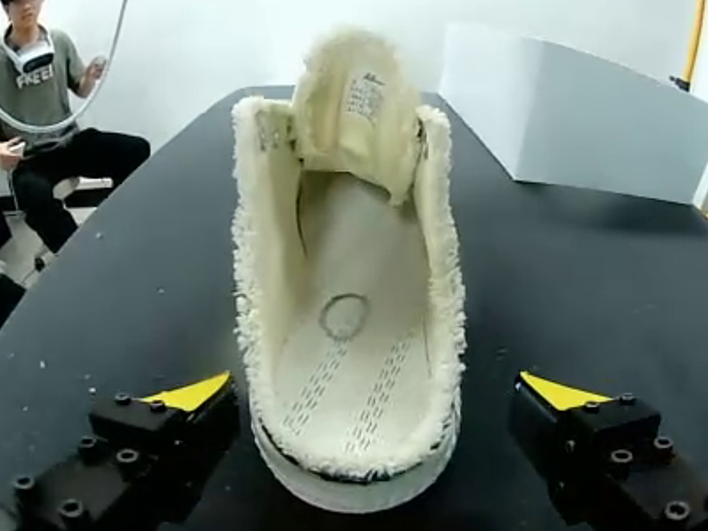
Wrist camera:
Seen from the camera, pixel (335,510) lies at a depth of 10.7 cm.
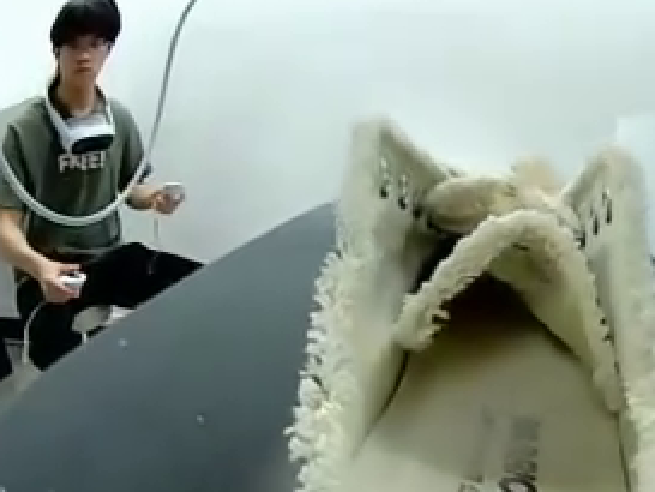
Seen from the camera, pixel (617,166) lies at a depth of 10.7 cm.
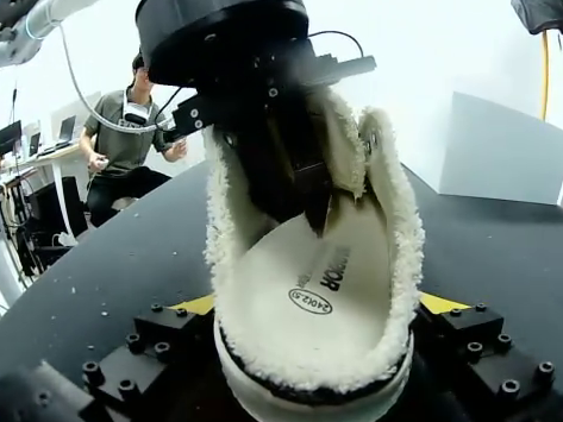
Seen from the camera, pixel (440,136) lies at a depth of 27.7 cm.
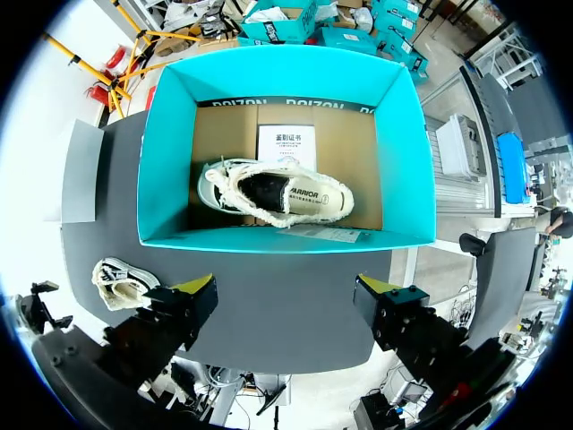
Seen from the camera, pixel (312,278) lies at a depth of 34.9 cm.
